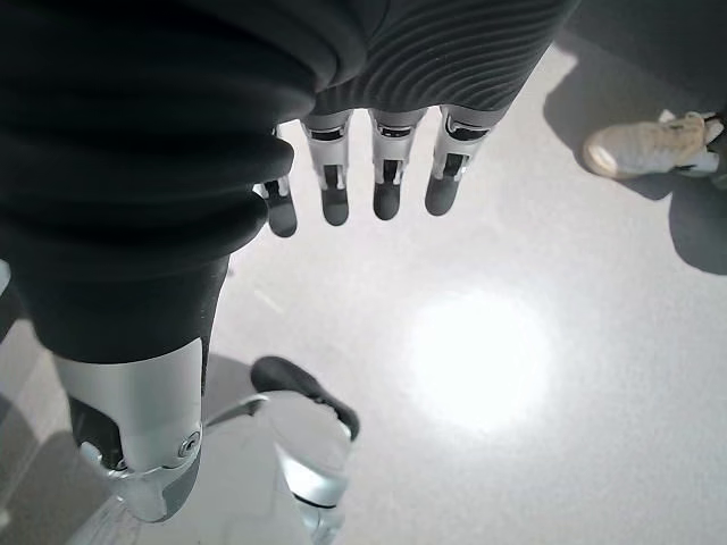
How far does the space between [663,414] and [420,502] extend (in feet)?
1.450

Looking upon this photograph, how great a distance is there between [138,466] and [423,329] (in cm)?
55.6

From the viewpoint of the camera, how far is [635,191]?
0.653m

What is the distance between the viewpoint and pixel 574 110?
2.202 feet

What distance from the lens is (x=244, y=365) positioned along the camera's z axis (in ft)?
1.916

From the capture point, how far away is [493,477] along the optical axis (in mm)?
568

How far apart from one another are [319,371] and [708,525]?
704 mm

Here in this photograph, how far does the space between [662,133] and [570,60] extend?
232mm

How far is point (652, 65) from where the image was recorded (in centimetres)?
69.6

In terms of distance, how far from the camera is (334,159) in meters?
0.116

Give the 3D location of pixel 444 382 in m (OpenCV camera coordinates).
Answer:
(0.145, 0.180, 0.588)

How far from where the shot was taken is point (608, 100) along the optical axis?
0.678m

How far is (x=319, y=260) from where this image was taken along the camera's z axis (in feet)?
2.015

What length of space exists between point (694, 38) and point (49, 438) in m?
1.425

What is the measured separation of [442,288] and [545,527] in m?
0.414

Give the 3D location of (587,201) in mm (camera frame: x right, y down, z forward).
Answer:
(423, -136, 645)

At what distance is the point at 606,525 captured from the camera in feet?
1.851

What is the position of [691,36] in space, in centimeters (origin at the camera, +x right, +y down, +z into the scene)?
(69.5, -49.9, 71.2)
